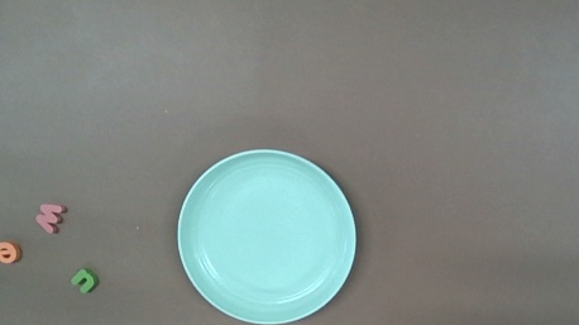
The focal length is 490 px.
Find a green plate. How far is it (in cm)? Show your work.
Position in the image: (268, 237)
Endpoints: (177, 237), (357, 237)
Span in pixels = 357 - 177 = 180 px
True span ≈ 20.0 cm
Distance = focal length · true span / span in pixels = 490 · 20.0 / 180 = 54.4 cm
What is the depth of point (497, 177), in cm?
54.5
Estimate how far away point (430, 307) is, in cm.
57.4
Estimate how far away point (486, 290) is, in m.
0.567
